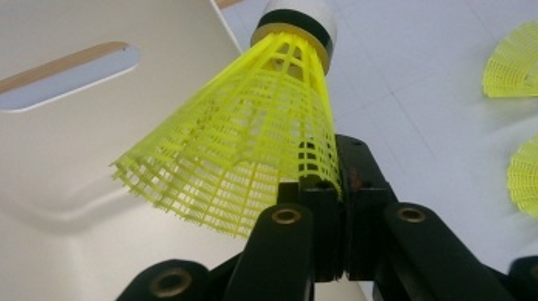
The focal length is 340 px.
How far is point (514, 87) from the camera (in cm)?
29.6
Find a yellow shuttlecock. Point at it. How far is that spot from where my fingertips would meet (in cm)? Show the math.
Where the fingertips would meet: at (327, 171), depth ≈ 10.8 cm
Yellow shuttlecock: at (527, 71), depth ≈ 28.3 cm
Forward = object depth - fingertip depth = 28.3 - 10.8 = 17.5 cm
Right of the fingertips ≈ 17.8 cm
Down from the fingertips ≈ -9.2 cm
Total distance = √(forward² + right² + down²) = √(17.5² + 17.8² + (-9.2)²) = 26.6 cm
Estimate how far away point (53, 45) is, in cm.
17.1
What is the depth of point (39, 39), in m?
0.165
